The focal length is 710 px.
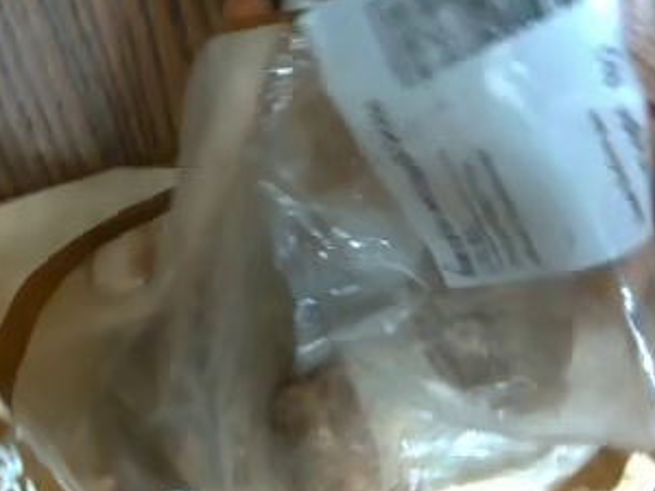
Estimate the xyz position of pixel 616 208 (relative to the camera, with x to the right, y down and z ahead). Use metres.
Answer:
(0.039, -0.005, 0.106)

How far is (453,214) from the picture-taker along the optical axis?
0.110m

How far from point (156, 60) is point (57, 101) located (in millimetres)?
20

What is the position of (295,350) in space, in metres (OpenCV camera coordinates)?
(-0.006, 0.018, 0.121)

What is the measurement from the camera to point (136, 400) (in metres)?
0.114

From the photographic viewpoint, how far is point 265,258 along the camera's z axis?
0.116 meters

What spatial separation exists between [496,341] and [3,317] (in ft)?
0.276

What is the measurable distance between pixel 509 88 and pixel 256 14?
1.45 inches

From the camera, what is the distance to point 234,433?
0.117 m

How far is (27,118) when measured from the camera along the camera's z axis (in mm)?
128

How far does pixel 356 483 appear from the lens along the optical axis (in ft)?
0.415

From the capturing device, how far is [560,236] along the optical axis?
109mm

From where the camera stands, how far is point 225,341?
0.115m

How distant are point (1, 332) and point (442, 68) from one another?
85 mm
